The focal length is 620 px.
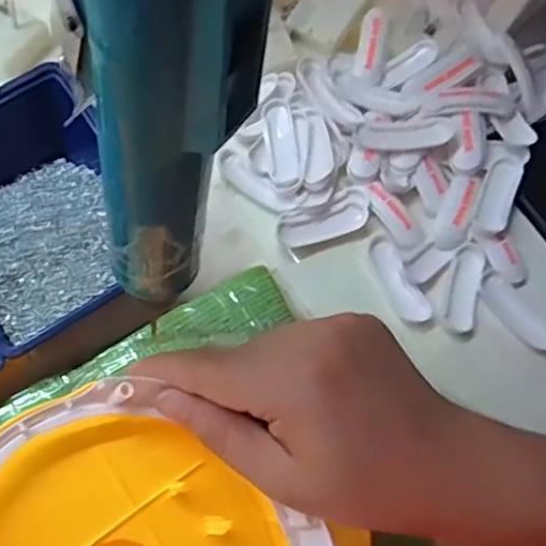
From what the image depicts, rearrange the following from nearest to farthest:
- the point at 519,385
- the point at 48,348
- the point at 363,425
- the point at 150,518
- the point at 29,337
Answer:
the point at 363,425 < the point at 150,518 < the point at 29,337 < the point at 48,348 < the point at 519,385

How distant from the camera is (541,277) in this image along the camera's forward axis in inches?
20.39

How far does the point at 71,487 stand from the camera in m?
0.248

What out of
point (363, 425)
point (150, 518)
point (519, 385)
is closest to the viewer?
point (363, 425)

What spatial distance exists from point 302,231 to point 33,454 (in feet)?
0.940

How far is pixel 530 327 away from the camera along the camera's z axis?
19.50 inches

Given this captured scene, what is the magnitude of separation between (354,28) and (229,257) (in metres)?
0.232

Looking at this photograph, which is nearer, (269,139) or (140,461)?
(140,461)

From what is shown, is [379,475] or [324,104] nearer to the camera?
[379,475]

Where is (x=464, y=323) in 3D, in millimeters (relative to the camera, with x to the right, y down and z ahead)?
(132, 39, 482)

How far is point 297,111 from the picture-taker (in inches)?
20.73

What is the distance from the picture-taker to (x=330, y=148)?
1.680ft

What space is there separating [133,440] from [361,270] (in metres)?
0.265

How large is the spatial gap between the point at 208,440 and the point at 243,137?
0.315 meters

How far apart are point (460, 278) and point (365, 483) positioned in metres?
0.283

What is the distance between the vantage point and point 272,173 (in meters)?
0.506

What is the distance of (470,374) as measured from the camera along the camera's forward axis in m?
0.478

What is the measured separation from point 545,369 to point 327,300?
16.0 cm

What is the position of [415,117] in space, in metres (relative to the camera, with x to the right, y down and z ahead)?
(0.103, -0.115, 0.530)

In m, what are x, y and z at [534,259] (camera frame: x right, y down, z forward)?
(0.191, -0.006, 0.525)

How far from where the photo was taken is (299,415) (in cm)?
24.2

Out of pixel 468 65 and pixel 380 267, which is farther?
pixel 468 65

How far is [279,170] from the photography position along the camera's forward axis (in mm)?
506
